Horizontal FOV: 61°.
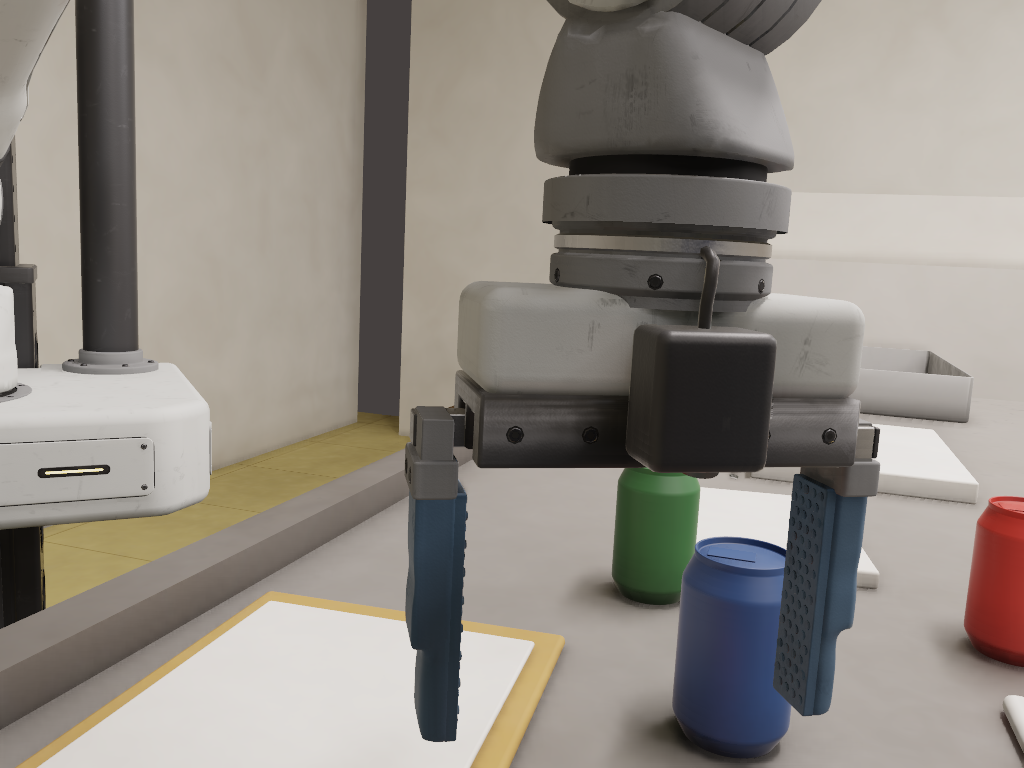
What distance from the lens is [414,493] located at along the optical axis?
23.8cm

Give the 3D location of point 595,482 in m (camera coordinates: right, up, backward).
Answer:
(0.093, -0.109, -0.966)

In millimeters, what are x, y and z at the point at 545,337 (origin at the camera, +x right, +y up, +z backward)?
(9, 12, -225)

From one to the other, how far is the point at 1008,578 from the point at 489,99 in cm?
428.6

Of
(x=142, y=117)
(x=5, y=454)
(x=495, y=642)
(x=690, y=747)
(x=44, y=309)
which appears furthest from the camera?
(x=142, y=117)

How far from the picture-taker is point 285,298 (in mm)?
4373

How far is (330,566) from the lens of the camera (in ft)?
2.203

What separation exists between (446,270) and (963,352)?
3.098 meters

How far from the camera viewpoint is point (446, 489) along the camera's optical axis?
0.239 m

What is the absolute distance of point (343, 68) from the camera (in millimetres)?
4705

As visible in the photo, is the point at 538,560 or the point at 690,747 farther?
the point at 538,560

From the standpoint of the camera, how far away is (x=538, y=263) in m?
4.527

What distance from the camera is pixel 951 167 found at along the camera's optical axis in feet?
12.726

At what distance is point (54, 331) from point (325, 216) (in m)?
1.885

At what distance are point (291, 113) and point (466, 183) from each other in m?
0.942

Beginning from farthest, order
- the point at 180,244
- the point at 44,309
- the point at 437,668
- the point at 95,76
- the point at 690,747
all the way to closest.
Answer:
1. the point at 180,244
2. the point at 44,309
3. the point at 95,76
4. the point at 690,747
5. the point at 437,668

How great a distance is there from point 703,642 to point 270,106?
4.137 metres

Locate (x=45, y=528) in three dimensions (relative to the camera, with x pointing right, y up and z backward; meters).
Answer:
(-1.642, -0.509, -3.060)

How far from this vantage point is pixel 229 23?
3.768 meters

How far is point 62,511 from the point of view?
0.667 metres

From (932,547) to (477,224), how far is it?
13.061 feet

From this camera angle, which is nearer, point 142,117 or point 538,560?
point 538,560

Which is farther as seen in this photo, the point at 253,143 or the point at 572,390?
the point at 253,143
